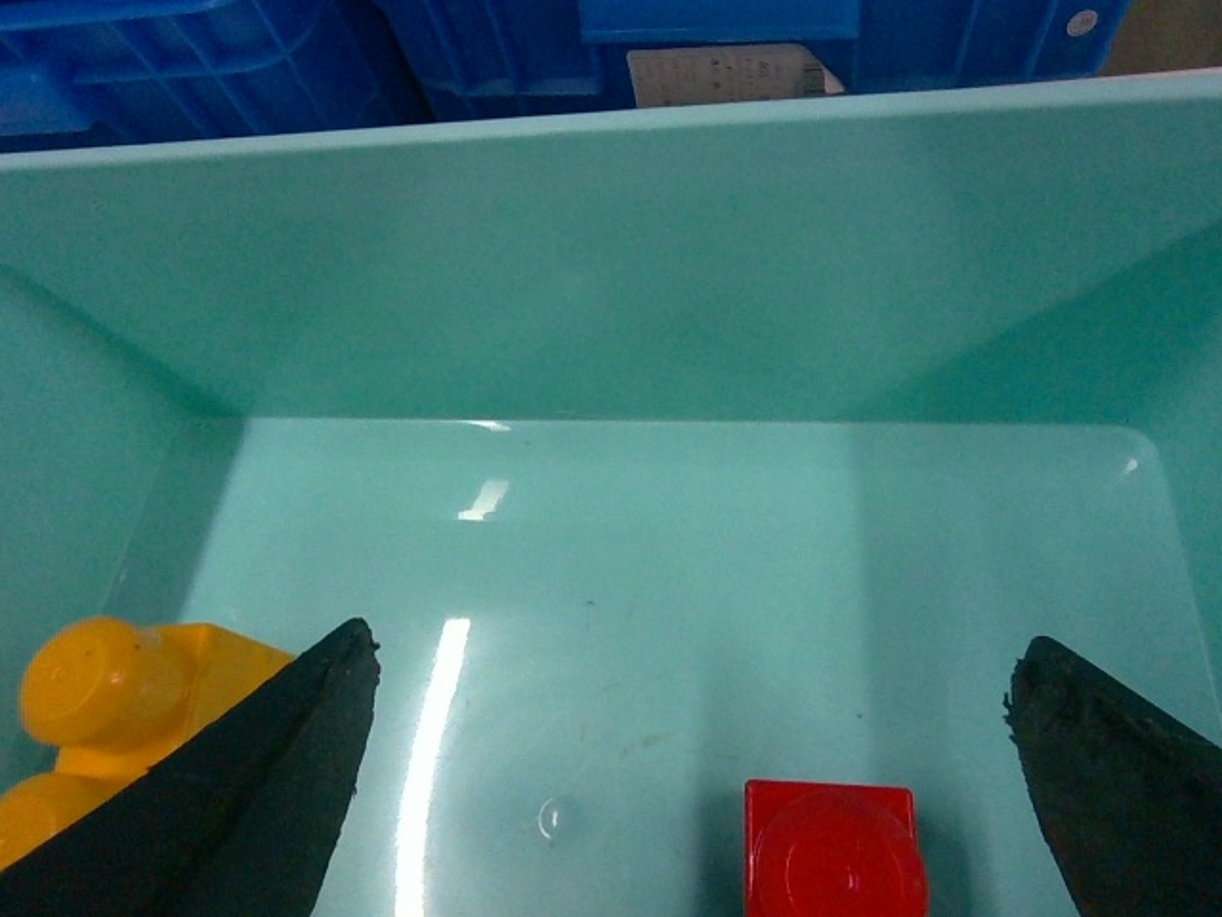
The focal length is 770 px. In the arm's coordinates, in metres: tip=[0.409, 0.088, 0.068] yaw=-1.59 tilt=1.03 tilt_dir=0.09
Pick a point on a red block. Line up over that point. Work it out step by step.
Red block: at (835, 845)
Going straight down, the gripper lands at: (729, 757)
Gap right in the picture ≈ 0.019 m
Gap up in the picture ≈ -0.022 m
Picture right, in the arm's axes = (cos(yaw), sin(yaw)) = (cos(-1.59), sin(-1.59)) = (-0.019, -1.000)
Picture up, in the arm's axes = (-sin(yaw), cos(yaw)) = (1.000, -0.019)
Move = gap right * picture right + gap up * picture up = 0.019 * (-0.019, -1.000) + (-0.022) * (1.000, -0.019) = (-0.022, -0.019) m
Goal = tip + move = (0.409, 0.088) + (-0.022, -0.019) = (0.387, 0.069) m
Length of the move = sqrt((-0.022)^2 + (-0.019)^2) = 0.029 m
Lined up already (within 0.02 m)? 0.029 >= 0.02, so no
